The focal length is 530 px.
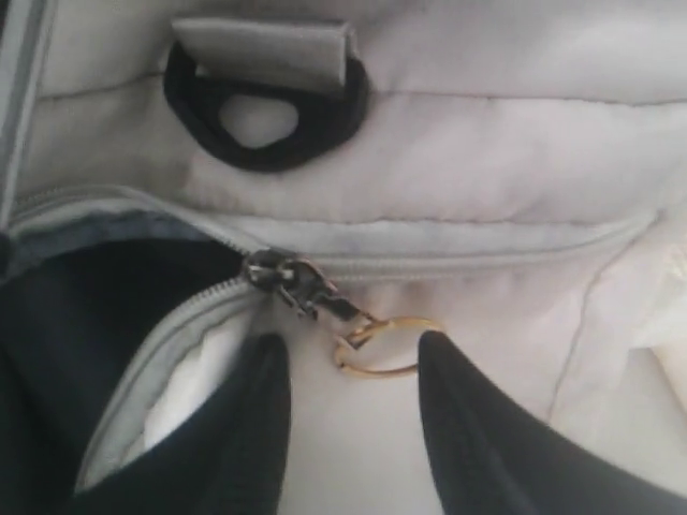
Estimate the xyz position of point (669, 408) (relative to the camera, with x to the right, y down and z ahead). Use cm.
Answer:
(14.3, 7.6, 23.3)

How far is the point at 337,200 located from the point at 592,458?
85 mm

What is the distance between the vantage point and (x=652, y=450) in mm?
227

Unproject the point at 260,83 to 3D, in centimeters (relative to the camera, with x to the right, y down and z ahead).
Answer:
(-2.0, -3.8, 13.2)

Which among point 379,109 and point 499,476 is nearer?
point 499,476

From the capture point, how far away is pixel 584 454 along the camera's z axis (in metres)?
0.069

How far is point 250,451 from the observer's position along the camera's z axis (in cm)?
8.4

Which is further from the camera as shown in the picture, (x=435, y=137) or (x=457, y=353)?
(x=435, y=137)

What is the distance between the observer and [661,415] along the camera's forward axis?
0.760ft

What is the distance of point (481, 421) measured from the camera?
8.0 centimetres

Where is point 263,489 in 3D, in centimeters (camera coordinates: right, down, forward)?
(-1.4, 4.5, 9.3)

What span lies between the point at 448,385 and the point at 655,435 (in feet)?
0.624

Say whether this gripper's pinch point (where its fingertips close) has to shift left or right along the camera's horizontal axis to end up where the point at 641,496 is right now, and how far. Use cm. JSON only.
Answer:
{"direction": "right", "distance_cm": 3.1}

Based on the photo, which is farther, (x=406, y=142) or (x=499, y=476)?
(x=406, y=142)

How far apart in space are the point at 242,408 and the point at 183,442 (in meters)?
0.012

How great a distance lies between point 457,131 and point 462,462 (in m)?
0.081

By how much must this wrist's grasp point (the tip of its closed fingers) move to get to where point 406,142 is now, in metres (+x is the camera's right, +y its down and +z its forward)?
(0.015, -0.057, 0.014)

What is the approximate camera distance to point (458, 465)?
0.084m

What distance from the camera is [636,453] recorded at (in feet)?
0.741

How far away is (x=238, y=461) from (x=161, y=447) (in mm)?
11

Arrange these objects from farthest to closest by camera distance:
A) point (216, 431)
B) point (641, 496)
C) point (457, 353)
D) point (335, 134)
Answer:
point (335, 134)
point (457, 353)
point (216, 431)
point (641, 496)

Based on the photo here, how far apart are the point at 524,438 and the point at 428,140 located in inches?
3.13

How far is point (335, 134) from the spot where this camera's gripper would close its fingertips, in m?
0.060

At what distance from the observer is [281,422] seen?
108mm

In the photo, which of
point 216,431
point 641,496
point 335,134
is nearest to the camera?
point 641,496

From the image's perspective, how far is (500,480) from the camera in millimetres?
64
